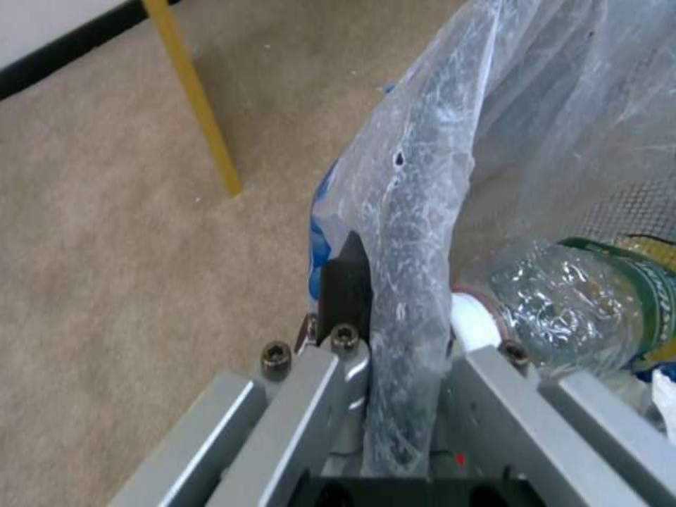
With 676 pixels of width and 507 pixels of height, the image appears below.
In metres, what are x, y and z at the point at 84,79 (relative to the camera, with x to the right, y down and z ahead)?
(-0.651, -0.337, 0.872)

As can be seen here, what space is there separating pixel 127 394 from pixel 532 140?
0.568 meters

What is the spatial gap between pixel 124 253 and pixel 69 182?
23.5 cm

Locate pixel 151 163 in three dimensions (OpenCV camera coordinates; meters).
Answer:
(-0.386, -0.141, 0.708)

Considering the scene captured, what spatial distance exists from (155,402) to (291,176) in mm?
358

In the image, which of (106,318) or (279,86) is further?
(279,86)

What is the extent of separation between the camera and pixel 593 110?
0.160m

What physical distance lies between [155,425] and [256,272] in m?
0.220

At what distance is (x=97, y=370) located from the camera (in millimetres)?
528

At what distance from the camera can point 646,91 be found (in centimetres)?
15.4

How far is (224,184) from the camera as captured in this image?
0.657m

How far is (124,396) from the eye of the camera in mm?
505

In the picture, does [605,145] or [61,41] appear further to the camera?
[61,41]

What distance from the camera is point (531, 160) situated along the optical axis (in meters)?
0.171

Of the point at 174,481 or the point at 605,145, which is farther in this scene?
the point at 605,145

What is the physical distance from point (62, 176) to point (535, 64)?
898 mm

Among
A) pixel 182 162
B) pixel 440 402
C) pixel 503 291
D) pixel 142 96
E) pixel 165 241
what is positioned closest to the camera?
pixel 440 402

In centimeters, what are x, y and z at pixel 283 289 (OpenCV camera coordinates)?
(-8.5, 4.2, 54.7)

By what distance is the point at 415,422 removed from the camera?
91 mm

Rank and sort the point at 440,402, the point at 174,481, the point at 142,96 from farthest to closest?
the point at 142,96 → the point at 440,402 → the point at 174,481

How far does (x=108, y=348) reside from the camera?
1.778ft

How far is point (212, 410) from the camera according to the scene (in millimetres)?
77

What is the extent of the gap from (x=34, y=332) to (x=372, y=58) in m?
0.749
